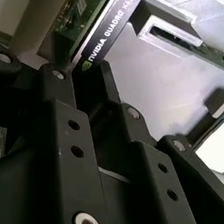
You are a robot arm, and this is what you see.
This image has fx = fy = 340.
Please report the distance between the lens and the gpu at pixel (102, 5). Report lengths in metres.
Around 0.130 metres.
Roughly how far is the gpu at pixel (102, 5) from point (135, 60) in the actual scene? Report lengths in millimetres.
Around 98 millimetres.
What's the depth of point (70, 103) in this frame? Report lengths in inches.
Around 4.3 inches.
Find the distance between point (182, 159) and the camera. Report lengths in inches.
Around 4.5 inches.
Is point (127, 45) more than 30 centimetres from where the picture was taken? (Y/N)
N.
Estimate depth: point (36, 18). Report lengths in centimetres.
Around 19.9 centimetres.
